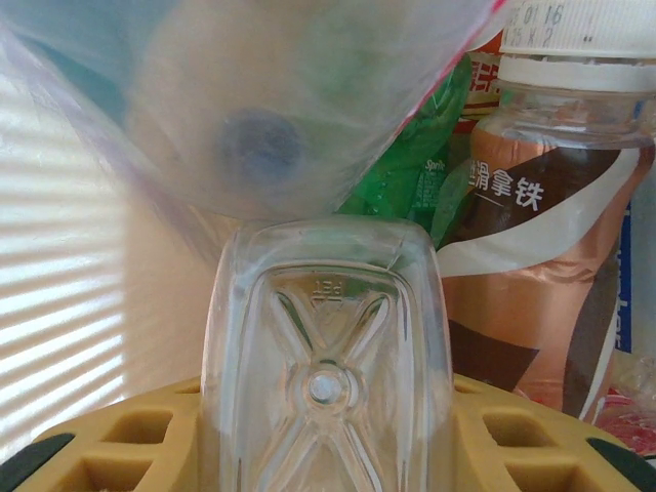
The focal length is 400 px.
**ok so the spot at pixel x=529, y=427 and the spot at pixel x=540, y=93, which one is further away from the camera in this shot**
Comparing how far the spot at pixel x=529, y=427 and the spot at pixel x=540, y=93 are from the camera, the farther is the spot at pixel x=540, y=93.

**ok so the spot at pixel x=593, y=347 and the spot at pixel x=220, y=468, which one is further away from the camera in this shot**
Comparing how far the spot at pixel x=593, y=347 and the spot at pixel x=220, y=468 are from the camera, the farther is the spot at pixel x=593, y=347.

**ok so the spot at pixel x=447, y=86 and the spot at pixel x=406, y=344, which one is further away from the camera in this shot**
Comparing how far the spot at pixel x=447, y=86 and the spot at pixel x=406, y=344 are from the camera, the farther is the spot at pixel x=447, y=86.

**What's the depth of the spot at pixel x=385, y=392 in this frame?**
In camera coordinates, the spot at pixel x=385, y=392 has a depth of 7.1 cm.

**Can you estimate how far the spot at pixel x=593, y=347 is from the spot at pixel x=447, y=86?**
Taking depth into account, the spot at pixel x=447, y=86 and the spot at pixel x=593, y=347 are 8.3 cm apart.

